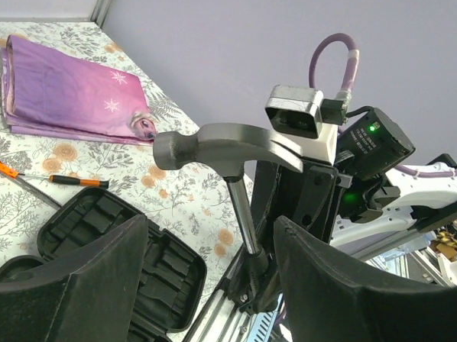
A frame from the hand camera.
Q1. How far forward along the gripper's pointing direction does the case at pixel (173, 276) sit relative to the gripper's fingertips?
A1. around 4.4 inches

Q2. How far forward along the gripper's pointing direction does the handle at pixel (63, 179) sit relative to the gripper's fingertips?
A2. around 9.2 inches

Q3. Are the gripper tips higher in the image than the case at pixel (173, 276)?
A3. yes

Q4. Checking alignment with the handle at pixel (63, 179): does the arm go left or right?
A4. left

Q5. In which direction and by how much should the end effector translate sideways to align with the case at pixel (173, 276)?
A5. left by 2.6 inches

